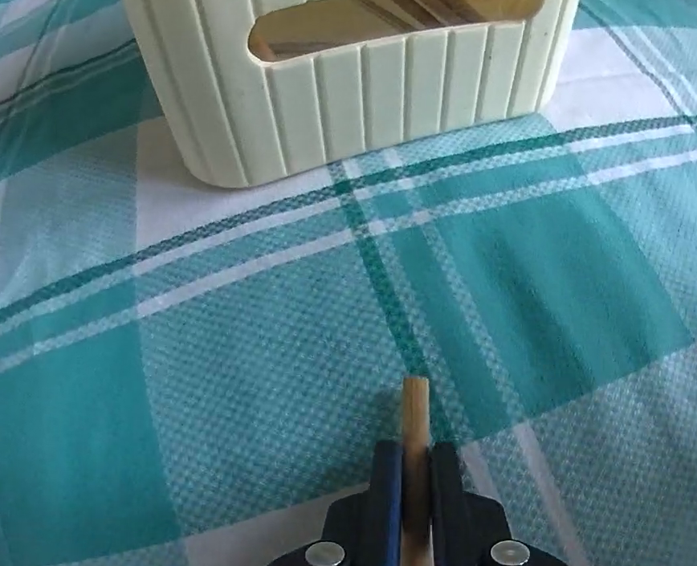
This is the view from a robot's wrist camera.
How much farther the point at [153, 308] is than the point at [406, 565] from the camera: 4.9 cm.
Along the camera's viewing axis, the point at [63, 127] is 21.5 cm out.
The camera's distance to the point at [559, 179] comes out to 17.0 cm.
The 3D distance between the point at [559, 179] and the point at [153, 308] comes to 15.0 cm.
